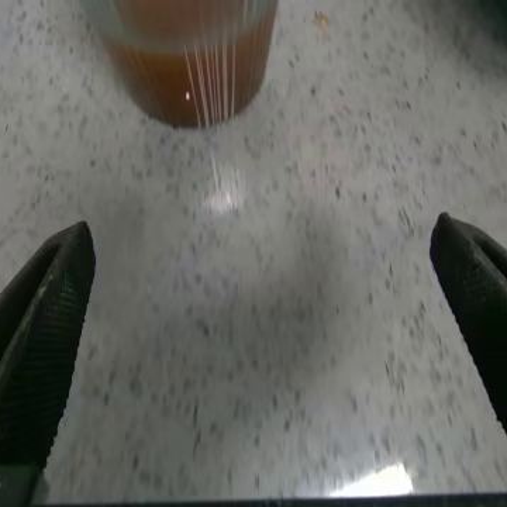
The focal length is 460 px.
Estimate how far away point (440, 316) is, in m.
0.194
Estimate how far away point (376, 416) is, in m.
0.185
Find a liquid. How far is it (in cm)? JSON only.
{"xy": [192, 85], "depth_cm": 18.1}
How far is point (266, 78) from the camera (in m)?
0.223
